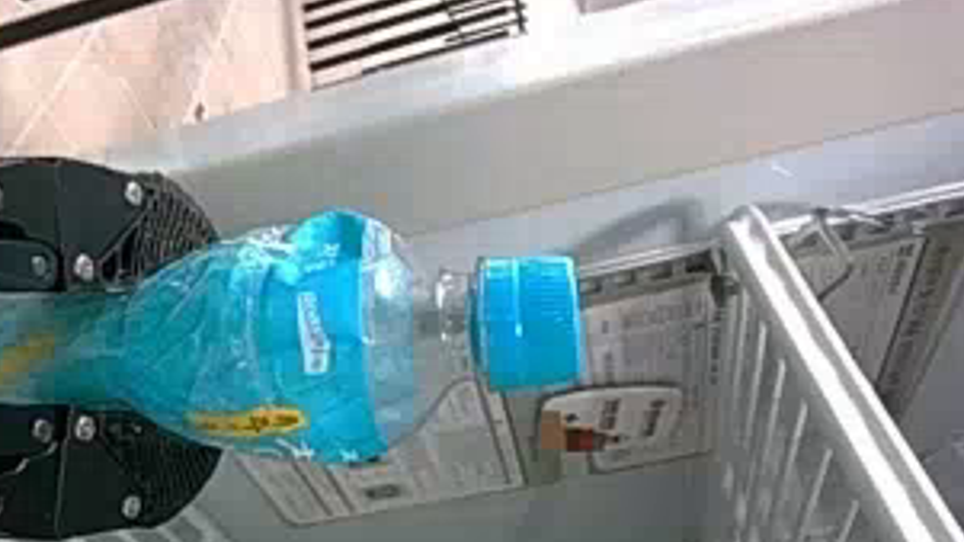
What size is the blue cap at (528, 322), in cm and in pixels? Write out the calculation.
Physical size ≈ 2.2 cm
Opposite edges: (522, 257), (534, 385)
Size in the image = sqrt((534 - 522)^2 + (385 - 257)^2) = 129 px
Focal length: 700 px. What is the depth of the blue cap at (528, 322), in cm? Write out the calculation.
Distance = focal length * physical size / size in the image = 700 * 2.2 / 129 = 11.9 cm
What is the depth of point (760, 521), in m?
0.302
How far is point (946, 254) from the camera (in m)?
0.282
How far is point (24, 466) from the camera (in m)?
0.121
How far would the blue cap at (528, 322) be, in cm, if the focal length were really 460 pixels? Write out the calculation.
Distance = focal length * physical size / size in the image = 460 * 2.2 / 129 = 7.8 cm
